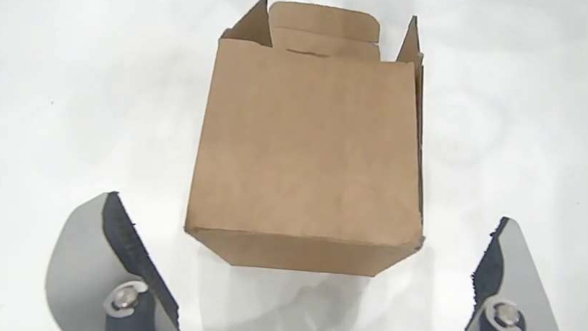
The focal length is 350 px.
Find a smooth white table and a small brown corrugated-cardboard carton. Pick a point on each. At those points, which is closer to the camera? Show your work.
Smooth white table: pixel (61, 35), depth ≈ 22.5 cm
Small brown corrugated-cardboard carton: pixel (313, 158), depth ≈ 12.0 cm
Comparison: 12.0 < 22.5
Answer: small brown corrugated-cardboard carton
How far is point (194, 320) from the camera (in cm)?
17.9
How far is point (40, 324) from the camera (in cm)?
17.1
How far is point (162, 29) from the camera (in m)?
0.233
